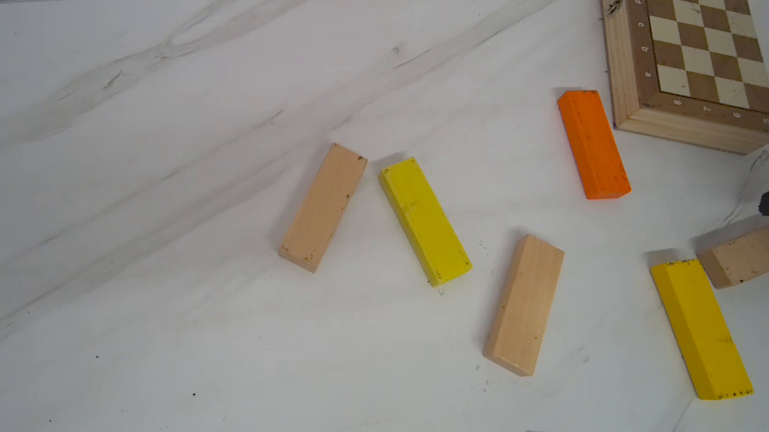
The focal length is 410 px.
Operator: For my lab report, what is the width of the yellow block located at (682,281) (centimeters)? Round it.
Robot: 4 centimeters
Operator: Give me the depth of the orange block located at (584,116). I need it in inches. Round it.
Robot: 13 inches
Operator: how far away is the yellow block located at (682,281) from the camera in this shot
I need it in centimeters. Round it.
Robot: 30 centimeters
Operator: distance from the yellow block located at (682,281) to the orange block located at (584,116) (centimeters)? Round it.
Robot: 14 centimeters
